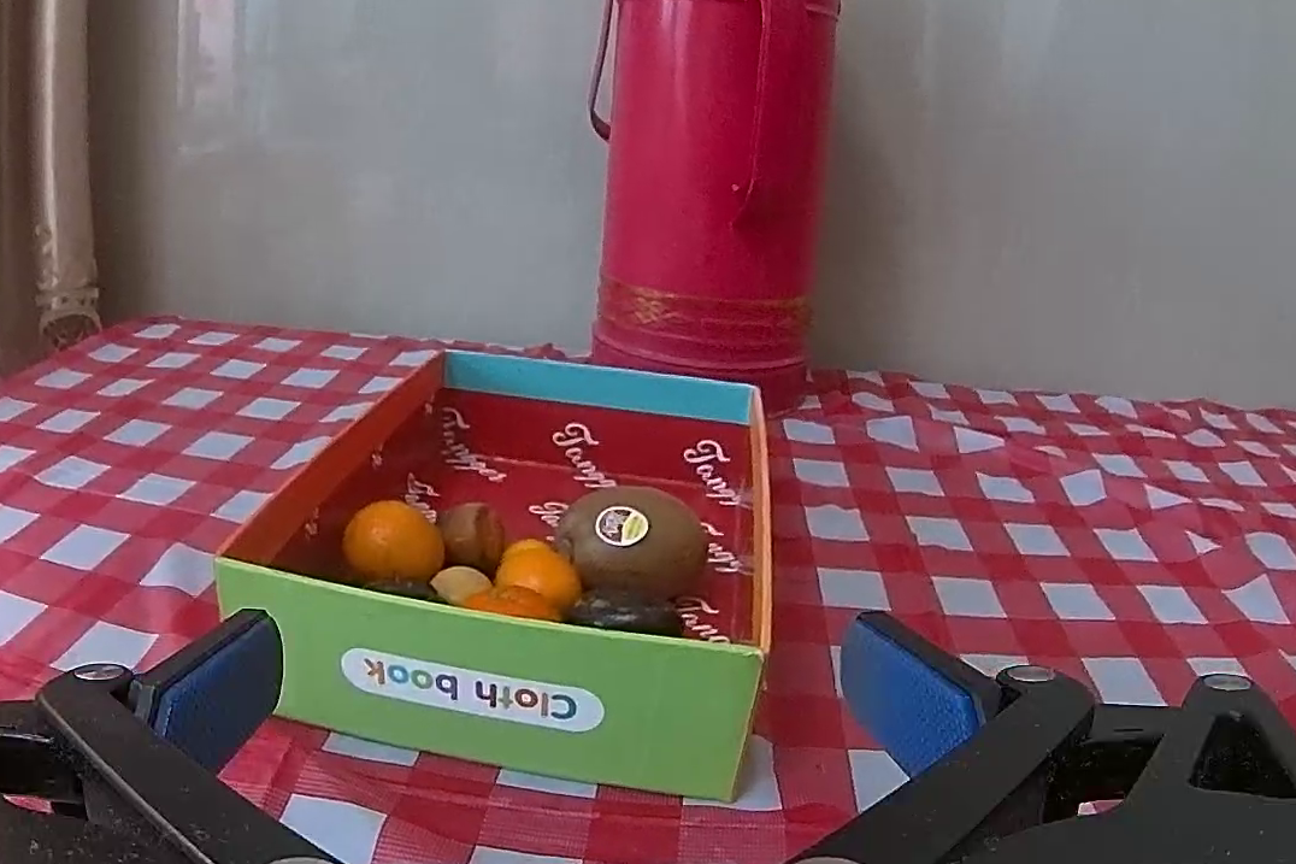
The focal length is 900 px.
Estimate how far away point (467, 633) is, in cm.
24.2
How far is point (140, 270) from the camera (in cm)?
76.2
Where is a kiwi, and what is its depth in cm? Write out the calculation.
Pixel: (635, 541)
Edges: (558, 543), (706, 543)
Apparent size = 706 - 558 = 148 px
Real size ~ 5.7 cm
Depth = focal length * real size / apparent size = 900 * 5.7 / 148 = 34.7 cm
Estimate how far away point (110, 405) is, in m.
0.520
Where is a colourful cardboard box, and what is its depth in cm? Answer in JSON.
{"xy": [588, 705], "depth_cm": 24.3}
